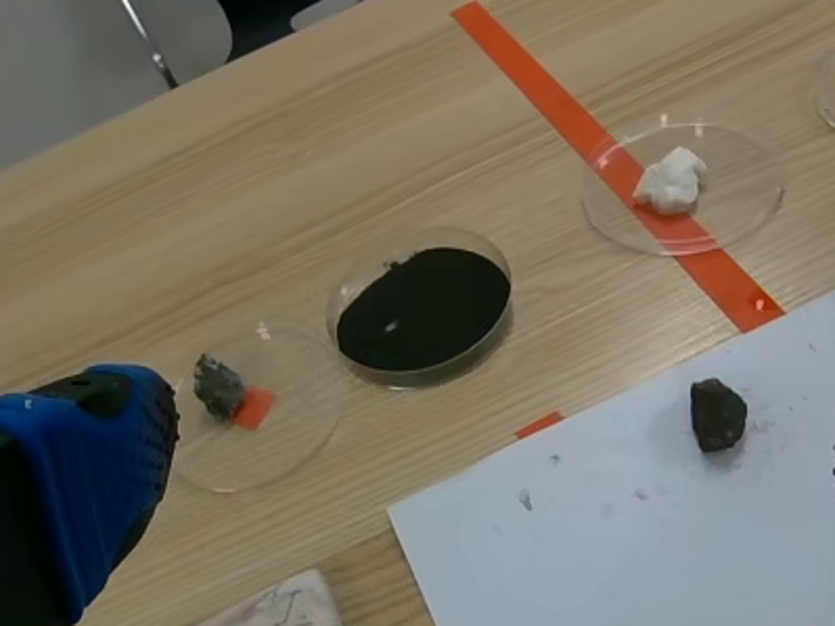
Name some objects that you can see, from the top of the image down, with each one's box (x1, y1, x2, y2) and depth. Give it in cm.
clear petri dish: [582, 121, 785, 255], 38.5 cm
white crumpled tissue: [634, 147, 707, 214], 38.0 cm
clear petri dish: [326, 228, 513, 389], 38.9 cm
dish of black powder: [337, 247, 511, 373], 38.9 cm
clear petri dish: [172, 322, 343, 492], 39.0 cm
dark brown rock: [193, 354, 247, 423], 37.5 cm
dark brown rock: [691, 379, 747, 452], 30.1 cm

